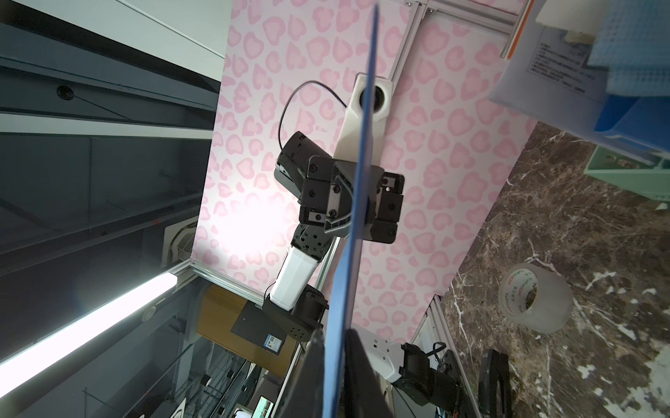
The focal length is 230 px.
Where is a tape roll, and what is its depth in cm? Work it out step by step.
Position in the image: (541, 296)
Opposite edges: (524, 325), (547, 270)
Apparent size = sqrt((547 - 524)^2 + (325 - 270)^2) = 60 px
Actual size ≈ 9.1 cm
Distance = focal length * actual size / apparent size = 230 * 9.1 / 60 = 34.9 cm
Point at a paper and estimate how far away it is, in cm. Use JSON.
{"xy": [545, 86], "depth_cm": 23.4}
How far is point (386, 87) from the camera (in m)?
0.204
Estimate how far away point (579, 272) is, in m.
0.360
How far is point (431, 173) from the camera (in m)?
0.729
